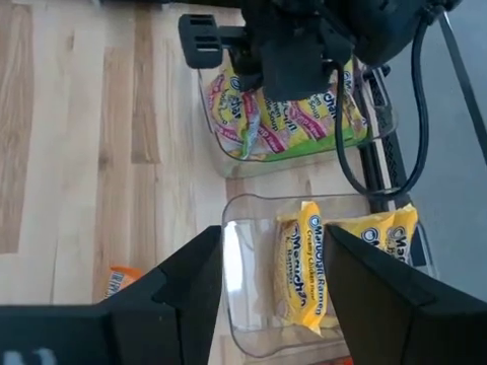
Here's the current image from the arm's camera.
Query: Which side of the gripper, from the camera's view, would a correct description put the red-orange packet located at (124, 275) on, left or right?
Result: Left.
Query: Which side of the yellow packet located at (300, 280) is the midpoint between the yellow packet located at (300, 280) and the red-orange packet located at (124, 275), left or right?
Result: Left.
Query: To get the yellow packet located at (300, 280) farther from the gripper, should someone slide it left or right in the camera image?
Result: Right.
